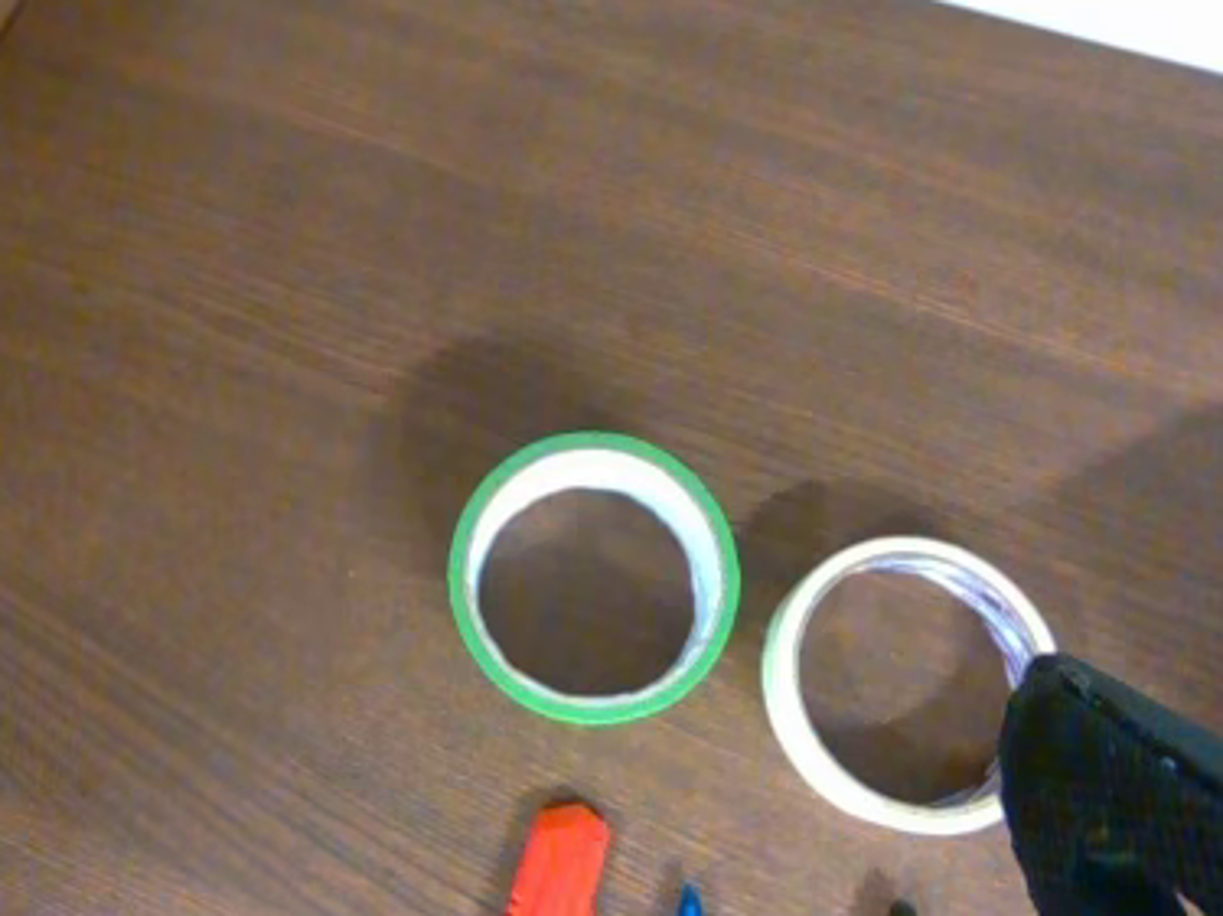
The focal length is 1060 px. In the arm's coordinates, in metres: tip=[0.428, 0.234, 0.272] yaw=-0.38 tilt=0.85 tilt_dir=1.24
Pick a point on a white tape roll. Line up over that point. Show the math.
White tape roll: at (937, 562)
Where the gripper would land: (545, 756)
Error right in the picture ~ 0.133 m
Error up in the picture ~ 0.061 m
Picture right, in the arm's axes = (cos(yaw), sin(yaw)) = (cos(-0.38), sin(-0.38)) = (0.929, -0.371)
Picture up, in the arm's axes = (-sin(yaw), cos(yaw)) = (0.371, 0.929)
Move = error right * picture right + error up * picture up = 0.133 * (0.929, -0.371) + 0.061 * (0.371, 0.929) = (0.146, 0.007) m
Goal = tip + move = (0.428, 0.234) + (0.146, 0.007) = (0.574, 0.241) m
Distance to move = sqrt(0.146**2 + 0.007**2) = 0.146 m
Lined up to begin with (within 0.02 m)? 0.146 >= 0.02, so no
